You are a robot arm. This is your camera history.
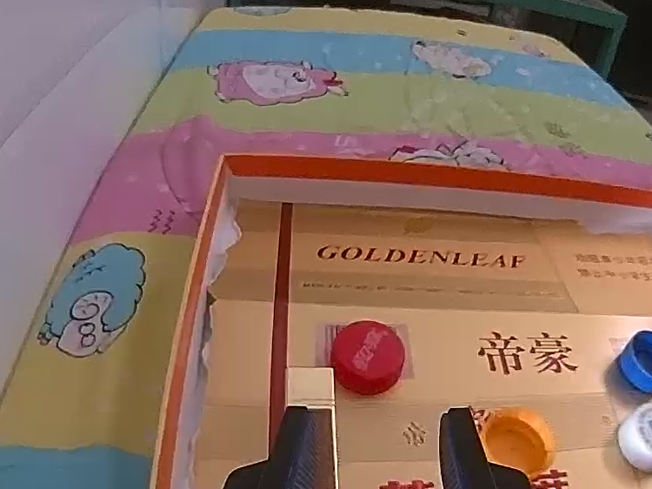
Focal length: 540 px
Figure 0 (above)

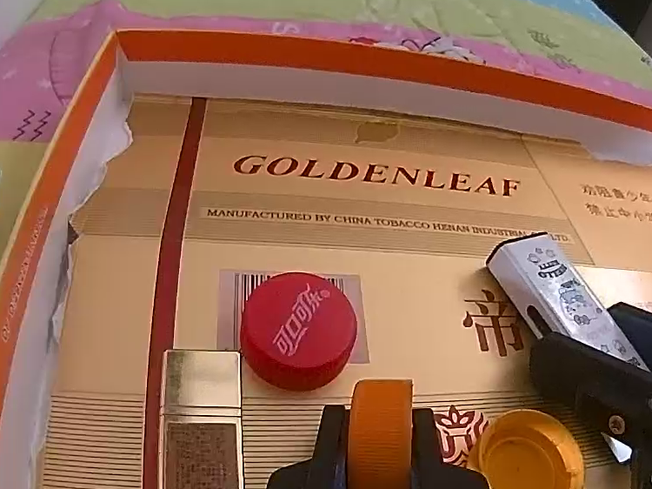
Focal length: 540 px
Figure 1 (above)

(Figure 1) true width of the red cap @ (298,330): 2.9 centimeters
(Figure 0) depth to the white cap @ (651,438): 20.1 centimeters
